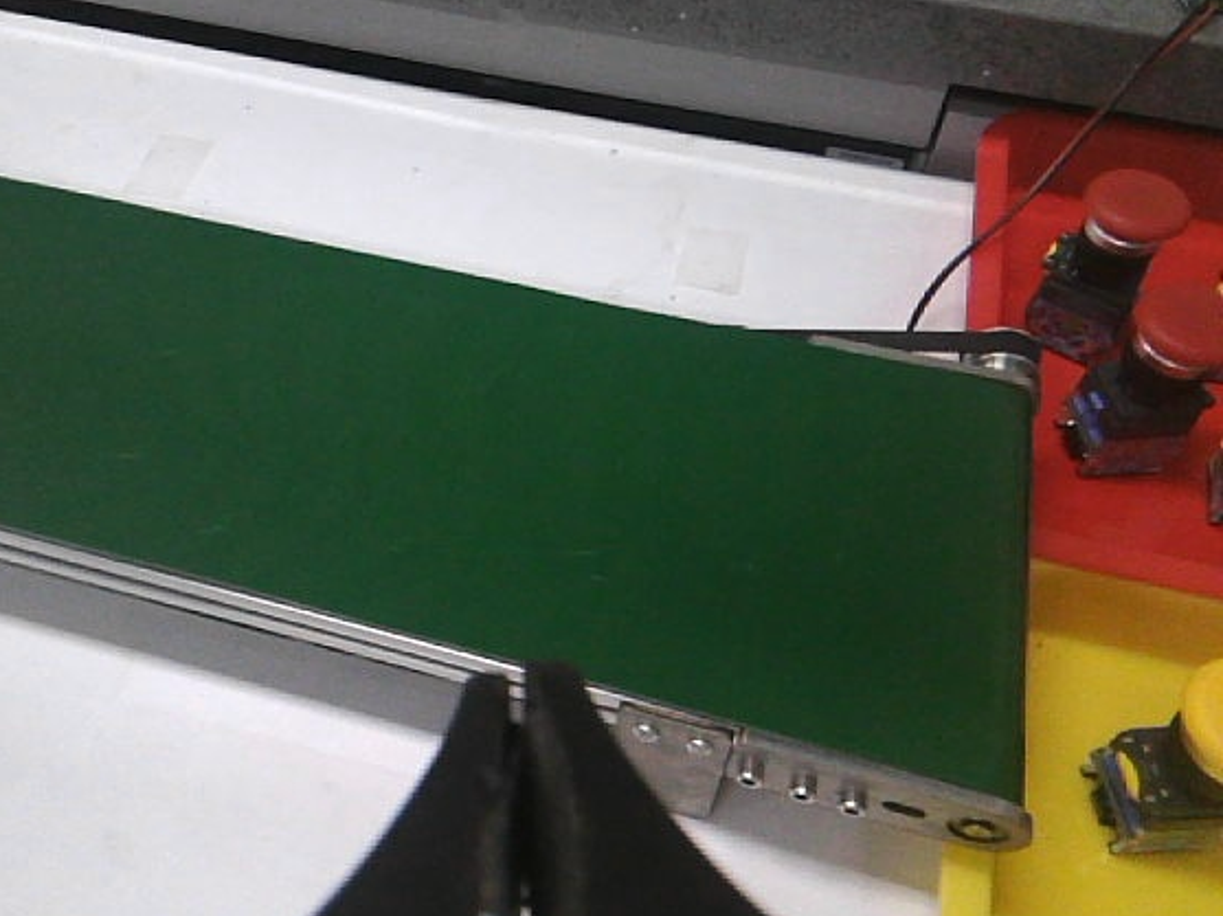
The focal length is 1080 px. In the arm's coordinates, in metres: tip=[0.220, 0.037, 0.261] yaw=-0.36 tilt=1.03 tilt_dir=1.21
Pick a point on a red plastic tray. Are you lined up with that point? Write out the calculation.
Red plastic tray: at (1142, 526)
Where the gripper would land if lowered vertically: below the picture
Offset right in the picture ≈ 0.231 m
Offset up in the picture ≈ 0.190 m
Picture right, in the arm's axes = (cos(yaw), sin(yaw)) = (cos(-0.36), sin(-0.36)) = (0.936, -0.352)
Picture up, in the arm's axes = (-sin(yaw), cos(yaw)) = (0.352, 0.936)
Move = offset right * picture right + offset up * picture up = 0.231 * (0.936, -0.352) + 0.190 * (0.352, 0.936) = (0.283, 0.097) m
Target = tip + move = (0.220, 0.037) + (0.283, 0.097) = (0.503, 0.134) m
Distance to move = sqrt(0.283^2 + 0.097^2) = 0.299 m
Lined up (within 0.02 m)? 0.299 >= 0.02, so no
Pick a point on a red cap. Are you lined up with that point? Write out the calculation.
Red cap: at (1138, 207)
Where the gripper would land if lowered vertically: below the picture
Offset right in the picture ≈ 0.229 m
Offset up in the picture ≈ 0.281 m
Picture right, in the arm's axes = (cos(yaw), sin(yaw)) = (cos(-0.36), sin(-0.36)) = (0.936, -0.352)
Picture up, in the arm's axes = (-sin(yaw), cos(yaw)) = (0.352, 0.936)
Move = offset right * picture right + offset up * picture up = 0.229 * (0.936, -0.352) + 0.281 * (0.352, 0.936) = (0.313, 0.182) m
Target = tip + move = (0.220, 0.037) + (0.313, 0.182) = (0.533, 0.219) m
Distance to move = sqrt(0.313^2 + 0.182^2) = 0.362 m
Lined up (within 0.02 m)? 0.362 >= 0.02, so no
